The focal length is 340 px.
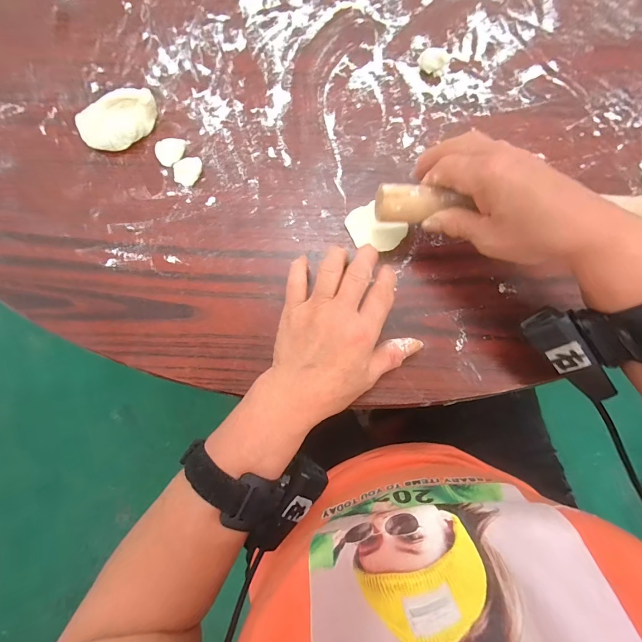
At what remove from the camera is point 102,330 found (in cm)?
29.3

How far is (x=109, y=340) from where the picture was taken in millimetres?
291

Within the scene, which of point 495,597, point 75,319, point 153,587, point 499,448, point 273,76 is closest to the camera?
point 495,597

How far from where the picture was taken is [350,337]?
23.5 centimetres

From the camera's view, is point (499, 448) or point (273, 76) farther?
point (499, 448)

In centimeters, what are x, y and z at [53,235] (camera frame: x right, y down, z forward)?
(-24.4, -7.8, 31.0)

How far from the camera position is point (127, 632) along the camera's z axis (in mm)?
199

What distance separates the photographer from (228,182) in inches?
12.40

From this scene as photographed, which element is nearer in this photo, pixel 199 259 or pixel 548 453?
pixel 199 259

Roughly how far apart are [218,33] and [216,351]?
0.325 meters

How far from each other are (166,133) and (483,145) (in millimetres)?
283

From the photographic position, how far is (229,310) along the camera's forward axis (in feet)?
0.970

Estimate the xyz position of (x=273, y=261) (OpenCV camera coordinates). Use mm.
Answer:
(-42, -53, 303)

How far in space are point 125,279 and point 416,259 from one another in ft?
0.847

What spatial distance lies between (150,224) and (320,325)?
194mm

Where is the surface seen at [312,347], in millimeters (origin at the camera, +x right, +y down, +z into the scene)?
(-6, 19, 240)

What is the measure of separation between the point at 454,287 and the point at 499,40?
0.261 metres

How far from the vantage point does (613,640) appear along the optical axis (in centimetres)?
13.6

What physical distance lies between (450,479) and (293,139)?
13.18 inches

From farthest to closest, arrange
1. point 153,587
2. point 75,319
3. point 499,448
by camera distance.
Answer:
point 499,448
point 75,319
point 153,587

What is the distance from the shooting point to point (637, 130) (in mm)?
318

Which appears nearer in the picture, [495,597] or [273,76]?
[495,597]

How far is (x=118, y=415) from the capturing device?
1.040 m
